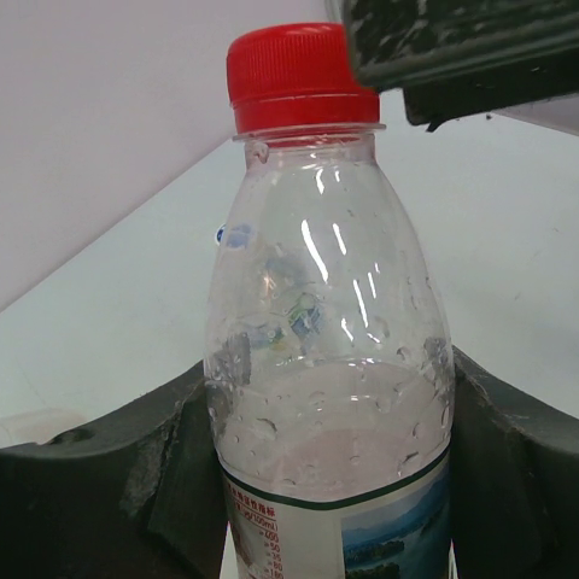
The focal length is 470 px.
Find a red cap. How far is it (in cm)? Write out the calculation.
Location: (288, 72)
Endpoints: (297, 25), (305, 124)
Span in the image = sqrt((305 - 297)^2 + (124 - 25)^2) = 99 px
Physical span ≈ 1.8 cm
Depth = focal length * physical span / span in the image = 470 * 1.8 / 99 = 8.5 cm
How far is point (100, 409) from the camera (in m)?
0.497
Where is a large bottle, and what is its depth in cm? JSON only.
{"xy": [329, 368], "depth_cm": 8.9}
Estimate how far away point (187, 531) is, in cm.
9.1
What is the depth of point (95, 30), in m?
0.569
